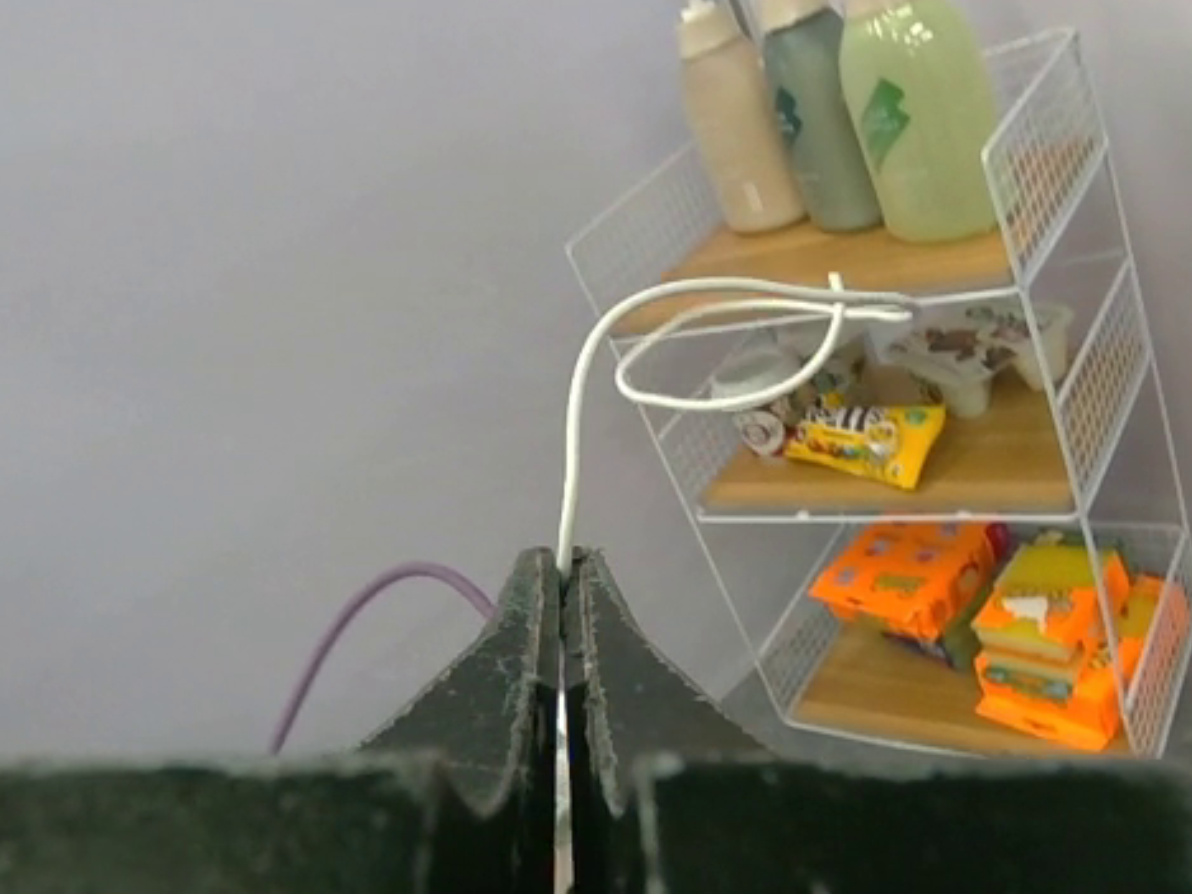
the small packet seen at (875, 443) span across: 5 centimetres
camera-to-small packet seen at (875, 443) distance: 70 centimetres
